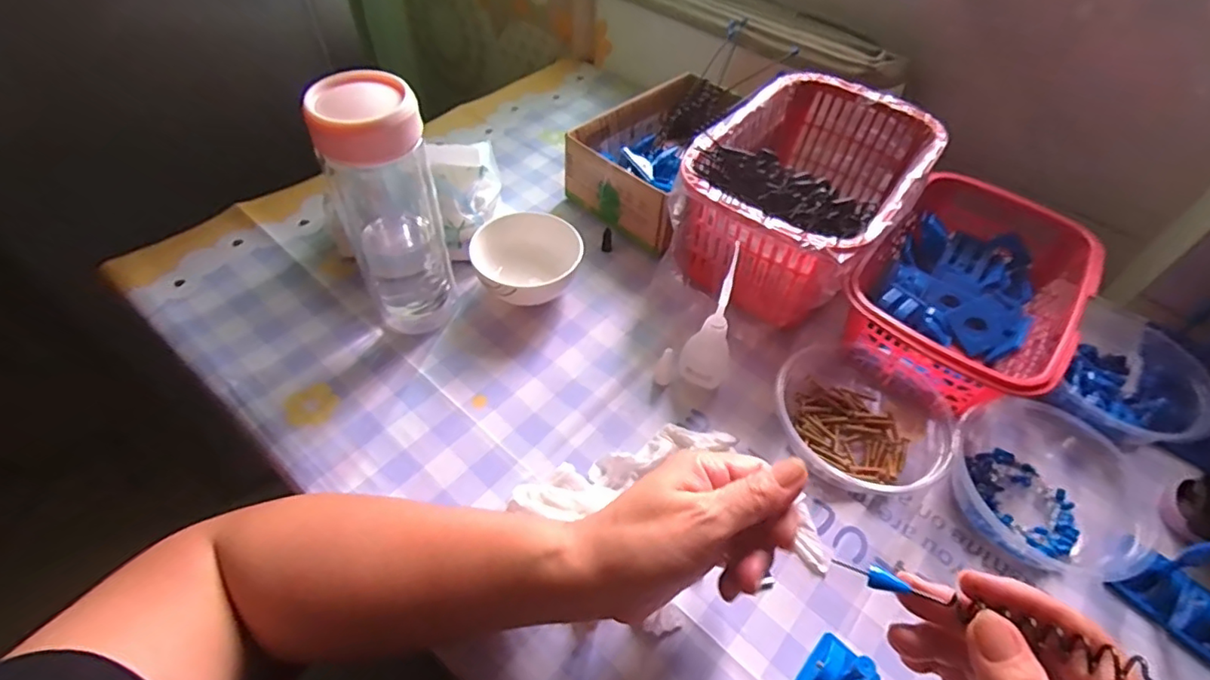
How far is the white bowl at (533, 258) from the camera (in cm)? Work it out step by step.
Opposite edges: (468, 255), (583, 255)
Physical span: about 9.5 cm
Span in pixels = 583 - 468 = 115 px
Focal length: about 570 px
Distance from the camera = focal length * physical span / span in pixels = 570 * 9.5 / 115 = 47.1 cm
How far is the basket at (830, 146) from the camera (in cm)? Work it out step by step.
Opposite edges: (876, 90), (698, 289)
Physical span: about 23.1 cm
Span in pixels = sqrt((876 - 698)^2 + (289 - 90)^2) = 267 px
Distance from the camera = focal length * physical span / span in pixels = 570 * 23.1 / 267 = 49.3 cm
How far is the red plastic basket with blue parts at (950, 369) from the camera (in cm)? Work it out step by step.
Opposite edges: (866, 256), (1059, 383)
Physical span: about 18.4 cm
Span in pixels = sqrt((1059 - 866)^2 + (383 - 256)^2) = 231 px
Distance from the camera = focal length * physical span / span in pixels = 570 * 18.4 / 231 = 45.4 cm
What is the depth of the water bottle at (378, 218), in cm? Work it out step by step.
Opposite edges: (343, 70), (434, 331)
Physical span: about 19.5 cm
Span in pixels = sqrt((434 - 343)^2 + (331 - 70)^2) = 276 px
Distance from the camera = focal length * physical span / span in pixels = 570 * 19.5 / 276 = 40.3 cm
